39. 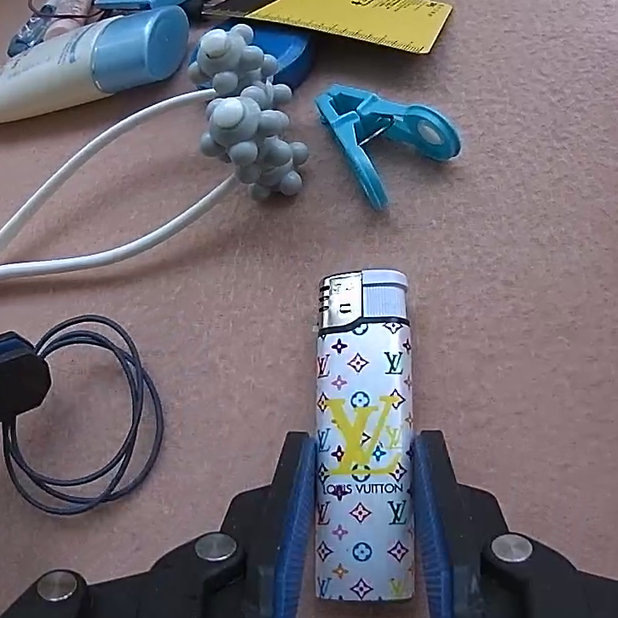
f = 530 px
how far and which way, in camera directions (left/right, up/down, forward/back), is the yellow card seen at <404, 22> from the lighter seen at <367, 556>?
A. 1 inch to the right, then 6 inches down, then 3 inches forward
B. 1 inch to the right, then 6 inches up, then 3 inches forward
B
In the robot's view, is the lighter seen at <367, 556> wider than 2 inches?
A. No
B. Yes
A
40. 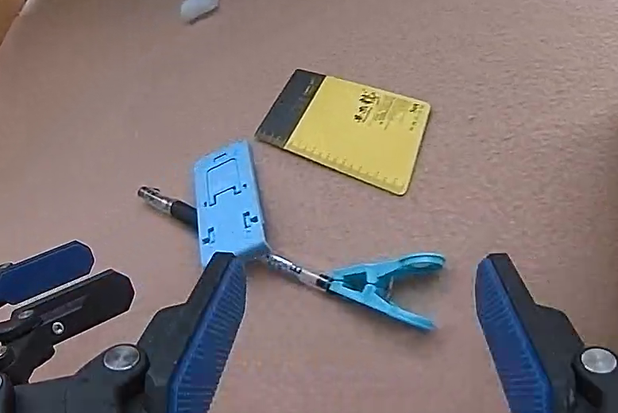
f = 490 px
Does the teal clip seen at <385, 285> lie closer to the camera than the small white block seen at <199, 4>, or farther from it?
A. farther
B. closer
B
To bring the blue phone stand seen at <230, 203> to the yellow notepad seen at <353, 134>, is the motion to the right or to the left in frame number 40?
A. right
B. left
A
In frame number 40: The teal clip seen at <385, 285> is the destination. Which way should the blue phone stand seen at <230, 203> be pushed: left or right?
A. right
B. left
A
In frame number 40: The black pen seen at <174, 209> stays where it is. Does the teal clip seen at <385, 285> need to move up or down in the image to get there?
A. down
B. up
B
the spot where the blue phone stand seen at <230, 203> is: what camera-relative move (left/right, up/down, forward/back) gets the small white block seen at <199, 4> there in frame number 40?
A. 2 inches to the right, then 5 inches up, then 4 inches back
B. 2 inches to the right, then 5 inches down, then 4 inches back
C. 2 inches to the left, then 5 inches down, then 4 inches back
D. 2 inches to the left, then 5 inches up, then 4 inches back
B
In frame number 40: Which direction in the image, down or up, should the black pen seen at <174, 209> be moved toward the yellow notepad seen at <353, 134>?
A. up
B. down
A
